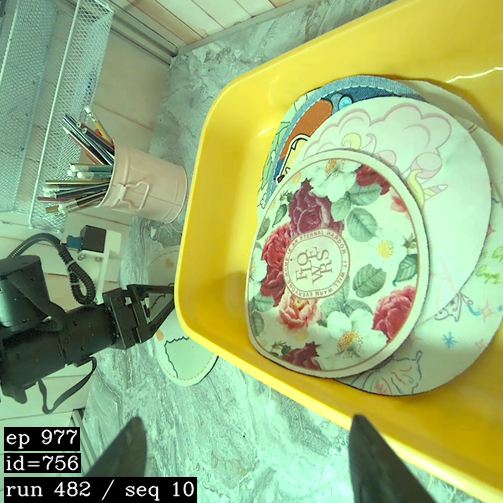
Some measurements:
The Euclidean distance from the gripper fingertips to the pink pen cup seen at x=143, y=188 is 42.4 cm.
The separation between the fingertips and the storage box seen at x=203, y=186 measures 30.6 cm.
